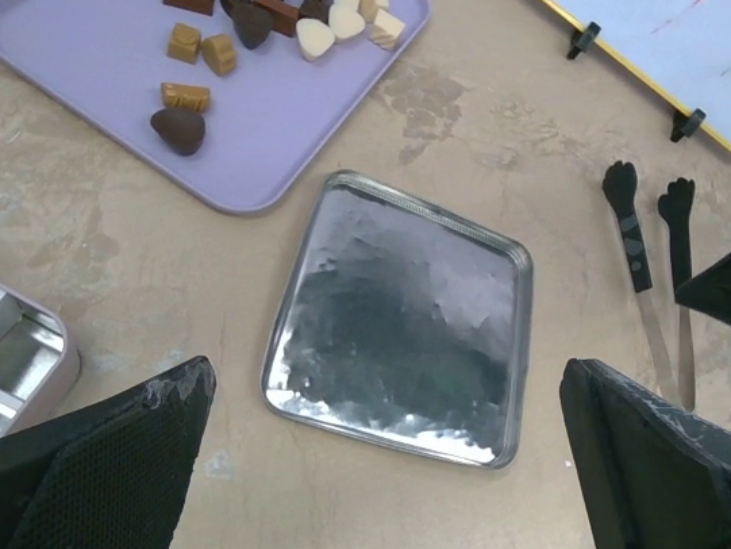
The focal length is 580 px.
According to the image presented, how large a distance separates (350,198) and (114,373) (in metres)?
0.199

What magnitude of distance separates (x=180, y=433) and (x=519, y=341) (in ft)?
1.163

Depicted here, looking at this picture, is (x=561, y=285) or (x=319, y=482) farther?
(x=561, y=285)

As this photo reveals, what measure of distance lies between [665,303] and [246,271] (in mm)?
382

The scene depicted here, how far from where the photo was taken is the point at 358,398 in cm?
39.1

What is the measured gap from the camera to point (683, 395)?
0.489 m

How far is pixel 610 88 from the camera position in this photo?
23.79 inches

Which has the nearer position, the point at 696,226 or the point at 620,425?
the point at 620,425

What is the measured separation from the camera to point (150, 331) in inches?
14.59

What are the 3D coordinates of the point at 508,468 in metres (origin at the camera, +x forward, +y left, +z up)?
(0.413, -0.105, -0.141)

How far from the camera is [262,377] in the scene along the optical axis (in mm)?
378

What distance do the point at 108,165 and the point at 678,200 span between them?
1.624 ft

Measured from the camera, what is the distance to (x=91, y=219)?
0.384 m

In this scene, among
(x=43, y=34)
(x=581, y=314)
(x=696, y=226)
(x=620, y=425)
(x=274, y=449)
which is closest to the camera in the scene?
(x=620, y=425)

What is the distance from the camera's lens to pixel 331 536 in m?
0.360

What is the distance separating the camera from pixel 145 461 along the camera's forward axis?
0.117 meters

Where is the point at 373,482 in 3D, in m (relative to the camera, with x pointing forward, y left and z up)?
(0.380, -0.006, -0.135)

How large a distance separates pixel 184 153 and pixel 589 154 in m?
0.377

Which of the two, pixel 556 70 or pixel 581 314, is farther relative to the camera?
pixel 556 70

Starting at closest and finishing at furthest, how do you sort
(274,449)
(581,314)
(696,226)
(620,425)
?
(620,425) < (274,449) < (581,314) < (696,226)

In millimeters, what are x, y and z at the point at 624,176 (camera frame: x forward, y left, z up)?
(522, -244, 92)

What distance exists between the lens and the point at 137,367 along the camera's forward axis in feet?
1.186

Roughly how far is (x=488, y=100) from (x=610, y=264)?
19.0 cm
